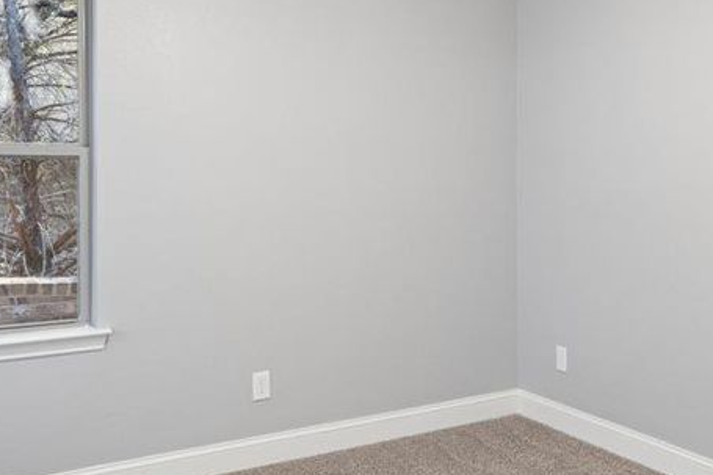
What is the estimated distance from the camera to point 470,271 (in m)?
3.93

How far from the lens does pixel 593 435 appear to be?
354cm

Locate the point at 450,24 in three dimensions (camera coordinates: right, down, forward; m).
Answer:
(0.47, -1.06, 3.79)

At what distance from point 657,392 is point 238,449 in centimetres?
179

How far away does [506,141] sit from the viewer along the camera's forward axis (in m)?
3.98

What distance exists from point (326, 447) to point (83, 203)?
58.3 inches

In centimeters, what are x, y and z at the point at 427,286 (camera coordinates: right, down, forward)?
(36, 24, 383)

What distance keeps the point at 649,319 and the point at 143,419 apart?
212cm

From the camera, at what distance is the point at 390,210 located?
12.2 feet

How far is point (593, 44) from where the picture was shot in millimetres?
3432

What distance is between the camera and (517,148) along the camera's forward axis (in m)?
3.99

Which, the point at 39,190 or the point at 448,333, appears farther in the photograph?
the point at 448,333

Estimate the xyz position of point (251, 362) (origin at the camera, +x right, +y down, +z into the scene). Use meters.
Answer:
(-0.43, 0.53, 3.48)

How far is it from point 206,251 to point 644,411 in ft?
6.50

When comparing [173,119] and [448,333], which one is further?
[448,333]

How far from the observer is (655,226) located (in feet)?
10.3

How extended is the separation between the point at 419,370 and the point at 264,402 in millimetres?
773

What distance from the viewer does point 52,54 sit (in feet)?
10.5

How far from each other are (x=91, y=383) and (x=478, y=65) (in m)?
2.26

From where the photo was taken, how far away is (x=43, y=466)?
10.3 ft

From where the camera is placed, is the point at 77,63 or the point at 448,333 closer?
the point at 77,63
